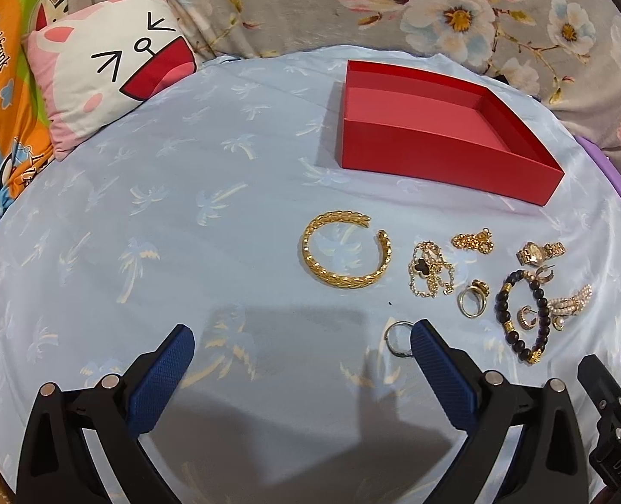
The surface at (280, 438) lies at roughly 4 in from the camera.
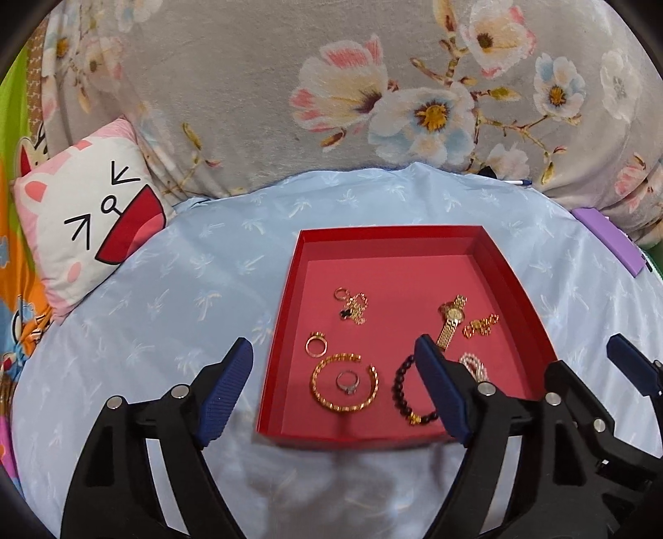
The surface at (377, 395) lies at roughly 8 in from the camera.
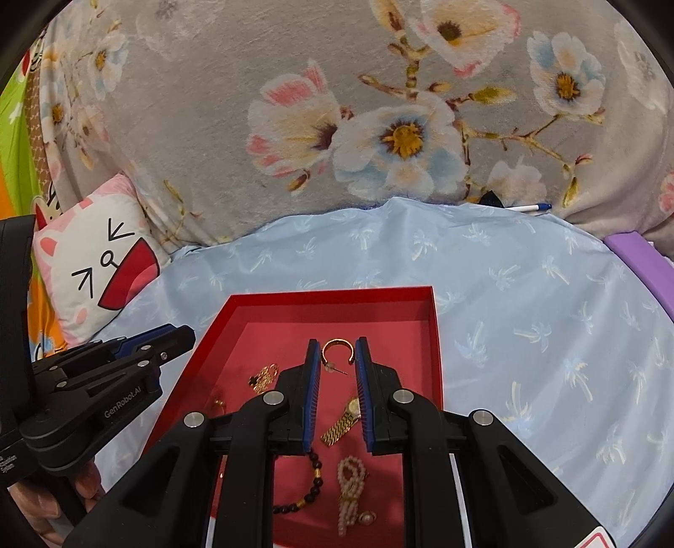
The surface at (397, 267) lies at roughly 13 in from the camera.
